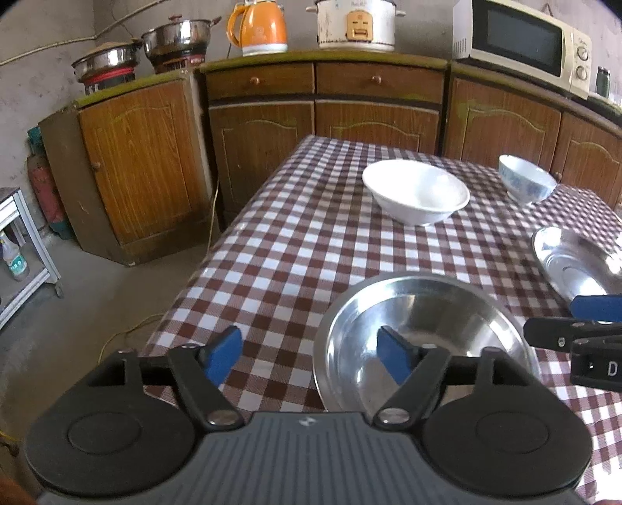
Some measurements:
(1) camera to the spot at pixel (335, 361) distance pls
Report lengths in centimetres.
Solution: 18.7 cm
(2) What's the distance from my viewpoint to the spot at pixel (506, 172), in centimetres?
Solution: 41.4 cm
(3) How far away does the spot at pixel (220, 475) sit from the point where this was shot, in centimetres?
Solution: 4.1 cm
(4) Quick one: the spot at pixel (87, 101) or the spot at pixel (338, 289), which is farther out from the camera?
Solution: the spot at pixel (87, 101)
